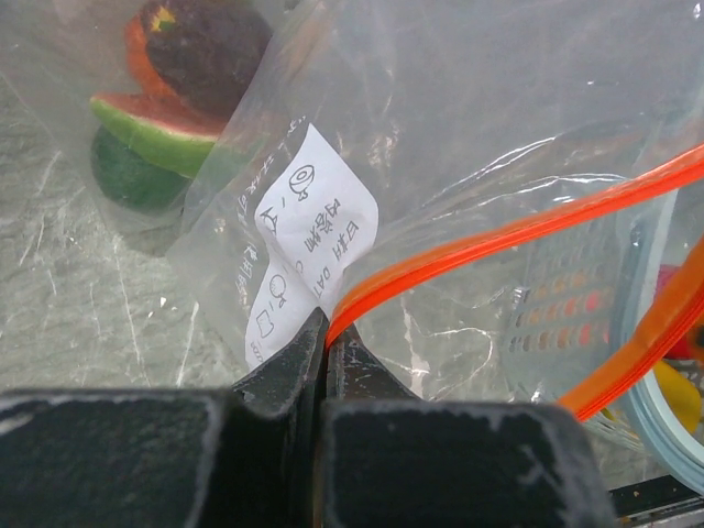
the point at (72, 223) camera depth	330 mm
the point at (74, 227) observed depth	329 mm
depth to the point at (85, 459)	33 mm
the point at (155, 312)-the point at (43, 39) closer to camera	The point at (43, 39)
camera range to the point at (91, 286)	323 mm
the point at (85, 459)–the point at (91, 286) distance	340 mm
